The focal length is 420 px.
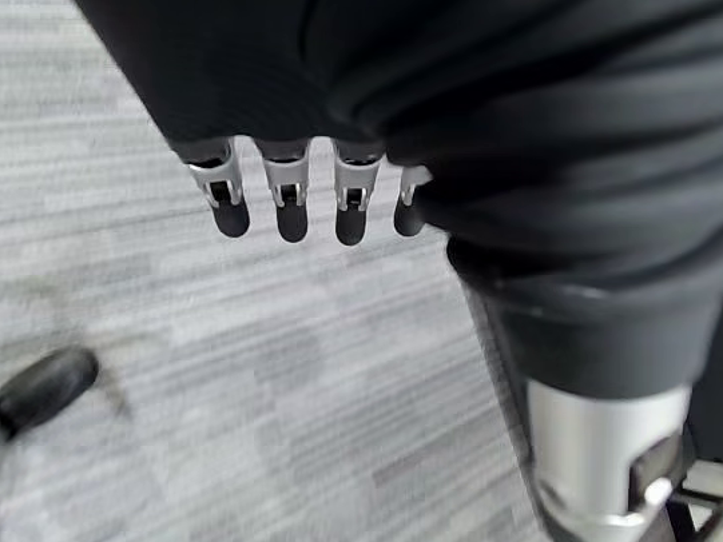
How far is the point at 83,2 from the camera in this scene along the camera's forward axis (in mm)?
68

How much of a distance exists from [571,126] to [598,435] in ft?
0.183

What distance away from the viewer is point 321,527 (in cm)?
67.7

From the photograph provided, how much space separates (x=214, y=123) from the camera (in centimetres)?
9.2

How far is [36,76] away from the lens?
569 millimetres

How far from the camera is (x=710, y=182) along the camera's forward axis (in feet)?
0.190

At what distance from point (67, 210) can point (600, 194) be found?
2.210 feet

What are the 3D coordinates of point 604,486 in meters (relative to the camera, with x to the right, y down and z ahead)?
(0.046, 0.041, 0.081)

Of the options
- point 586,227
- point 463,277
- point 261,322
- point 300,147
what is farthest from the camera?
point 261,322

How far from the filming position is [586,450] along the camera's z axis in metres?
0.080

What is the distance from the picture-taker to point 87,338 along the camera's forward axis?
0.563 m

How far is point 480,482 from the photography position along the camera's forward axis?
0.837 meters

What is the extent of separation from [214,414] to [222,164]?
577 millimetres

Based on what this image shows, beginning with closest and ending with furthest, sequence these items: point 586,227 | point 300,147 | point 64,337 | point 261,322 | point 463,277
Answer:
point 586,227
point 463,277
point 300,147
point 64,337
point 261,322

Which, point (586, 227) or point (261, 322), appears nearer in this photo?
point (586, 227)

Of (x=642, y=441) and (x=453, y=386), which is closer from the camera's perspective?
(x=642, y=441)

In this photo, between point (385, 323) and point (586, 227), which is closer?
point (586, 227)

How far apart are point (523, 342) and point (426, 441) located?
77.4 cm

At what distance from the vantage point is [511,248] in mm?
73

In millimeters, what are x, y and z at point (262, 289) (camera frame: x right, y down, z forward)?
(-160, 29, 675)

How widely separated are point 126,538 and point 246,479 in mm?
169

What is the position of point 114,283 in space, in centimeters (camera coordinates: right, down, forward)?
(-34.9, 1.8, 58.4)
